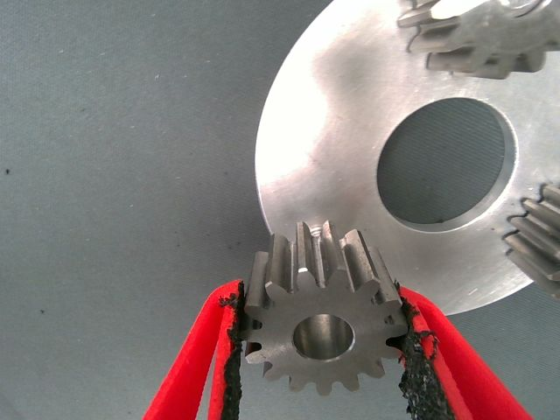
### Would you say the spot at 332,308 is behind the spot at 63,36, depth-wise, from the camera's view?
nope

### Estimate the distance between the camera and the spot at 22,115. [cm] Roughly is fine.
about 12 centimetres

### which one closer to camera, the spot at 131,213 or the spot at 69,63?
the spot at 69,63

### Relative to the camera, is the spot at 463,17 nearer than the spot at 154,73?
yep

